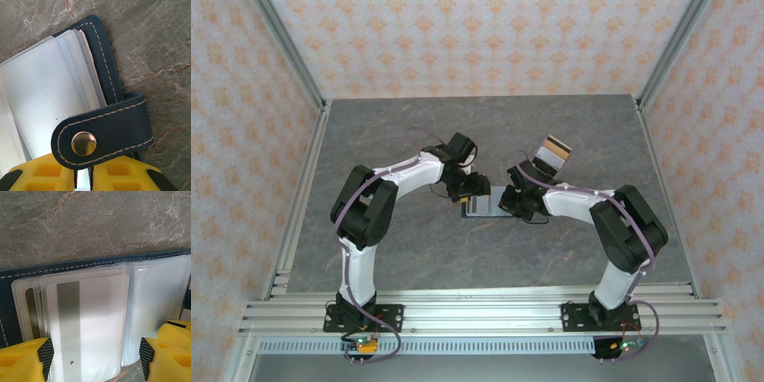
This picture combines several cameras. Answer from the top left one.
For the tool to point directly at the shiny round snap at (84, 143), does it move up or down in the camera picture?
up

